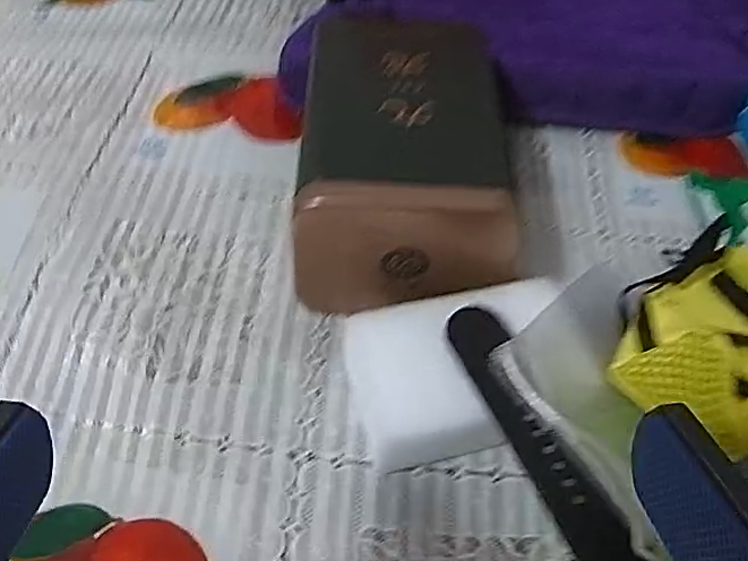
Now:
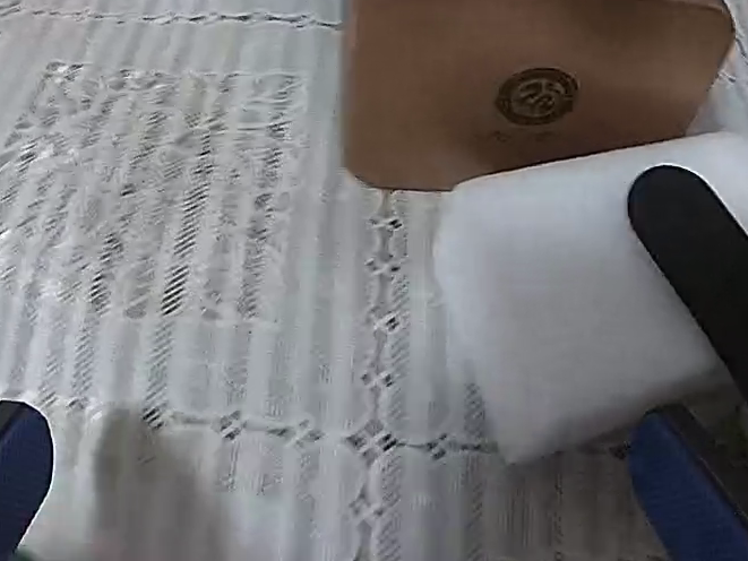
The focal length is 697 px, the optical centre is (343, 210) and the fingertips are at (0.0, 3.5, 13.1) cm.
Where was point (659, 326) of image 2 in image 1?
[460, 398]
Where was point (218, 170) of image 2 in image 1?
[224, 297]
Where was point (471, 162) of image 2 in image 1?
[370, 298]
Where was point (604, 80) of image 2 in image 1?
[446, 254]
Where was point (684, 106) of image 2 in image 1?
[502, 266]
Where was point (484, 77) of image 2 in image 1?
[372, 253]
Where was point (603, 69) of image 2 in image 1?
[445, 248]
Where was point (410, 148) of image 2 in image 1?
[332, 291]
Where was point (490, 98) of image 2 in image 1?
[377, 265]
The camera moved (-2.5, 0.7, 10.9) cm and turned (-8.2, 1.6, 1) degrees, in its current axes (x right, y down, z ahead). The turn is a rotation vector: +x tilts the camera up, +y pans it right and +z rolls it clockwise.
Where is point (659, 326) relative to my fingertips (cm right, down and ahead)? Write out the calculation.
Same point in image 1: (460, 398)
Lens distortion: too large to triangulate
Depth ≈ 11.3 cm
Right of the camera ≈ 5.6 cm
Down from the camera ≈ 2.1 cm
Offset = (right, down, depth) − fingertips = (5.6, 2.1, 11.3) − (0.0, 3.5, 13.1) = (5.6, -1.4, -1.8) cm
Between the fingers? no
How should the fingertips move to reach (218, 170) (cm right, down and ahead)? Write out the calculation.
Same point in image 1: (224, 297)
Lens distortion: too large to triangulate
Depth ≈ 16.7 cm
Right of the camera = (x − centre x) × depth ÷ focal length = (218 − 343) × 16.7 ÷ 697 = -3.0 cm
Down from the camera = (y − centre y) × depth ÷ focal length = (170 − 210) × 16.7 ÷ 697 = -1.0 cm
Offset = (right, down, depth) − fingertips = (-3.0, -1.0, 16.7) − (0.0, 3.5, 13.1) = (-3.0, -4.5, 3.6) cm
Between the fingers? no
